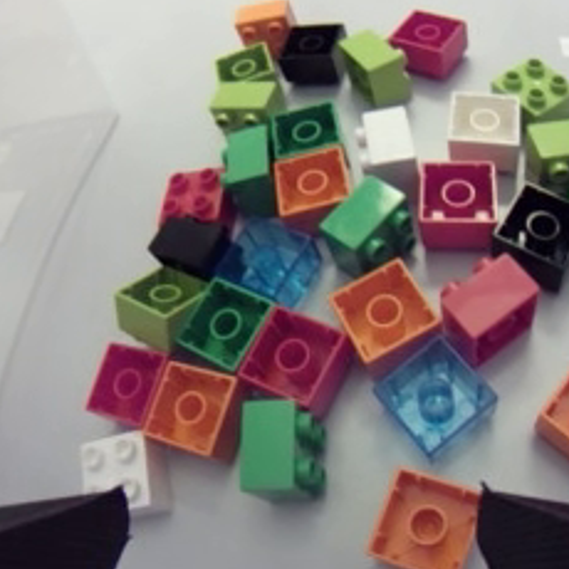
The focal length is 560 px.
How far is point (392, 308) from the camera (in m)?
0.21
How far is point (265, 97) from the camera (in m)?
0.25
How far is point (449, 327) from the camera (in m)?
0.20
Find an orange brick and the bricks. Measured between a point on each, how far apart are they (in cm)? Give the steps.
Orange brick: pixel (424, 523), depth ≈ 18.2 cm
Bricks: pixel (374, 228), depth ≈ 20.7 cm
Offset across the image ≈ 10.6 cm
Depth offset = 20.7 - 18.2 = 2.5 cm
Total distance = √(offset across the image² + depth offset²) = √(10.6² + 2.5²) = 10.9 cm
